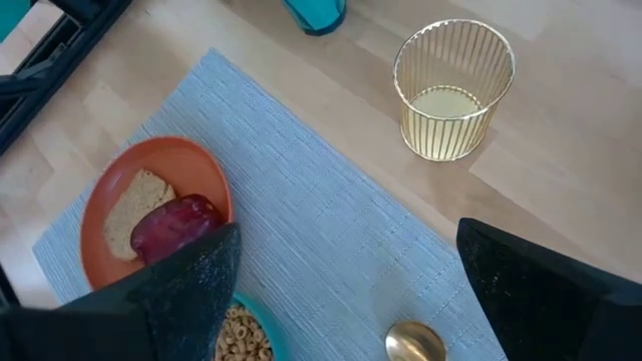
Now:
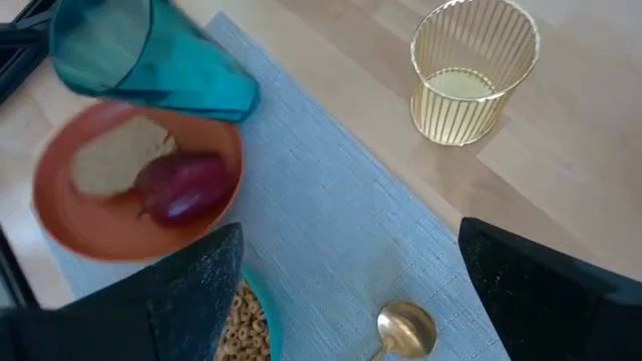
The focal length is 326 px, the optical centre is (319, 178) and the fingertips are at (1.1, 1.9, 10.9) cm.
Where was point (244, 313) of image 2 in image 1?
[249, 342]
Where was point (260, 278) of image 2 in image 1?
[263, 305]
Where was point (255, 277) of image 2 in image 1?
[258, 304]
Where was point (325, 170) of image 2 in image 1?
[322, 194]
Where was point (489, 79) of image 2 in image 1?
[473, 95]
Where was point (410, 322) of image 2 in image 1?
[418, 342]
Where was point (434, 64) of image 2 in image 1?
[420, 84]
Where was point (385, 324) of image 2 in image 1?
[394, 346]
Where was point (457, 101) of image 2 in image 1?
[442, 121]
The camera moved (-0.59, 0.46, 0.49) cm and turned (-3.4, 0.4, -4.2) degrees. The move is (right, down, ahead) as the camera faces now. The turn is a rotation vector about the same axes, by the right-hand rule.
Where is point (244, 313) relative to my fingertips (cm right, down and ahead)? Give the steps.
In image 1: (249, 342)
Lens distortion: small
Corrected for the turn = (249, 342) rotated by (3.4, -0.4, 4.2) degrees = (238, 313)
Shift in x = 238 - 244 = -6 px, too small to triangulate
Estimated depth ≈ 28.4 cm
Right of the camera = (x - centre x) × depth / focal length = (244 - 319) × 28.4 / 326 = -6.5 cm
Down from the camera = (y - centre y) × depth / focal length = (313 - 178) × 28.4 / 326 = 11.8 cm
From the fingertips = (right, down, depth) - fingertips = (-6.5, 11.8, 28.4) - (1.1, 1.9, 10.9) = (-7.6, 9.9, 17.5) cm
Between the fingers? no
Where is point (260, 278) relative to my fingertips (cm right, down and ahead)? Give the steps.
In image 1: (263, 305)
Lens distortion: small
Corrected for the turn = (263, 305) rotated by (3.4, -0.4, 4.2) degrees = (254, 279)
Shift in x = 254 - 260 = -6 px, too small to triangulate
Estimated depth ≈ 32.2 cm
Right of the camera = (x - centre x) × depth / focal length = (260 - 319) × 32.2 / 326 = -5.8 cm
Down from the camera = (y - centre y) × depth / focal length = (278 - 178) × 32.2 / 326 = 9.9 cm
From the fingertips = (right, down, depth) - fingertips = (-5.8, 9.9, 32.2) - (1.1, 1.9, 10.9) = (-6.9, 8.0, 21.3) cm
Between the fingers? no
